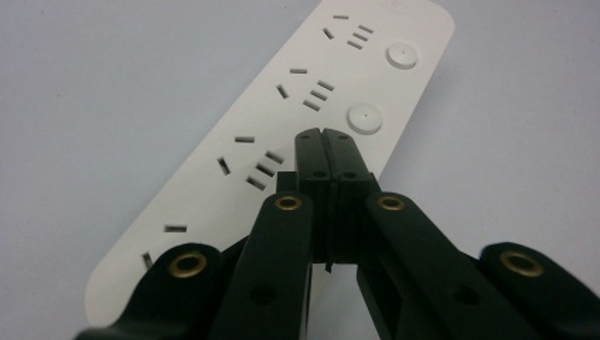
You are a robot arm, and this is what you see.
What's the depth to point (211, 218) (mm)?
Relative to the camera, point (211, 218) sits at a depth of 112 mm.

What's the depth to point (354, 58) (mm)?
Relative to the camera, point (354, 58) sits at a depth of 147 mm.

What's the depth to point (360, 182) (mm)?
Relative to the camera, point (360, 182) sits at a depth of 81 mm.

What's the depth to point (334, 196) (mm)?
Relative to the camera, point (334, 196) sits at a depth of 82 mm.

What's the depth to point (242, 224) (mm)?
Relative to the camera, point (242, 224) sits at a depth of 112 mm.

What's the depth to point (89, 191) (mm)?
Relative to the camera, point (89, 191) sits at a depth of 144 mm.

